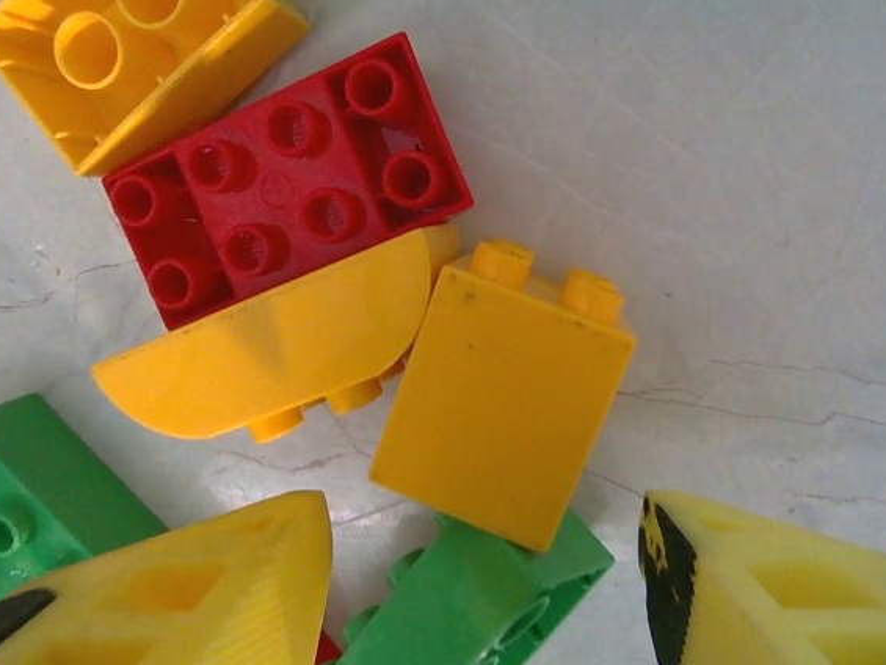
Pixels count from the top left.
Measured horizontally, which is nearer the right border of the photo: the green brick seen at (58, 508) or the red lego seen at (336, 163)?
the red lego
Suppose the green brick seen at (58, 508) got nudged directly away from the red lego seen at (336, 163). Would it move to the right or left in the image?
left
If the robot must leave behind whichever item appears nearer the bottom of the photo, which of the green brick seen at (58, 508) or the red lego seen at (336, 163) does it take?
the red lego
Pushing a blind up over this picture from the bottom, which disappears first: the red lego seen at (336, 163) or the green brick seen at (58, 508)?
the green brick
